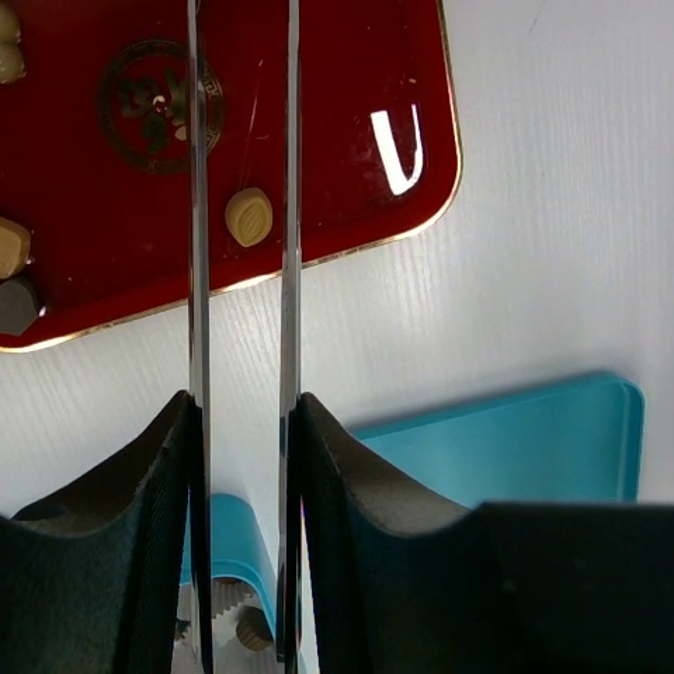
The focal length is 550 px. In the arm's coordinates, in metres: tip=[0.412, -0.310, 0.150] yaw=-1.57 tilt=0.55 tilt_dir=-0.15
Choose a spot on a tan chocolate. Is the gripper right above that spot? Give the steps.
Tan chocolate: pixel (249, 216)
Going straight down, the gripper lands at: (222, 292)
Gap right in the picture ≈ 0.012 m
Gap up in the picture ≈ 0.037 m
Picture right, in the arm's axes = (cos(yaw), sin(yaw)) = (cos(-1.57), sin(-1.57)) = (0.001, -1.000)
Picture up, in the arm's axes = (-sin(yaw), cos(yaw)) = (1.000, 0.001)
Move = gap right × picture right + gap up × picture up = 0.012 × (0.001, -1.000) + 0.037 × (1.000, 0.001) = (0.037, -0.012) m
Target = tip + move = (0.412, -0.310) + (0.037, -0.012) = (0.449, -0.322) m
Distance to move = √(0.037² + (-0.012)²) = 0.039 m
Lined up (within 0.02 m)? 0.039 ≥ 0.02, so no
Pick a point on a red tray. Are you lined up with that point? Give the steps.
Red tray: pixel (354, 84)
Going straight down, the gripper lands at: (222, 292)
Gap right in the picture ≈ 0.059 m
Gap up in the picture ≈ 0.094 m
Picture right, in the arm's axes = (cos(yaw), sin(yaw)) = (cos(-1.57), sin(-1.57)) = (0.001, -1.000)
Picture up, in the arm's axes = (-sin(yaw), cos(yaw)) = (1.000, 0.001)
Move = gap right × picture right + gap up × picture up = 0.059 × (0.001, -1.000) + 0.094 × (1.000, 0.001) = (0.094, -0.059) m
Target = tip + move = (0.412, -0.310) + (0.094, -0.059) = (0.506, -0.369) m
Distance to move = √(0.094² + (-0.059)²) = 0.111 m
Lined up (within 0.02 m)? 0.111 ≥ 0.02, so no
